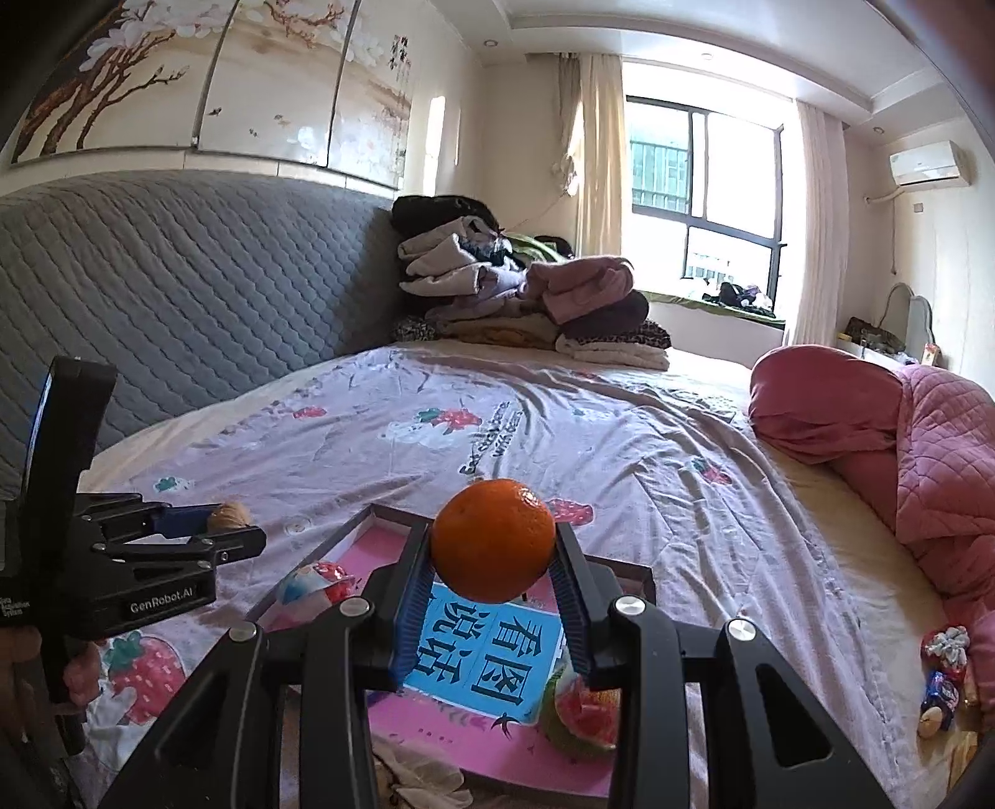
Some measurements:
Which one's further back, the orange seen at 495,532 or the grey quilted headboard seen at 212,285?
the grey quilted headboard
Does the orange seen at 495,532 have a width larger than 0.06 metres? True or false?
false
How much distance lies between the grey quilted headboard seen at 212,285 and the orange seen at 495,532, point to point? Round it.
0.92 metres
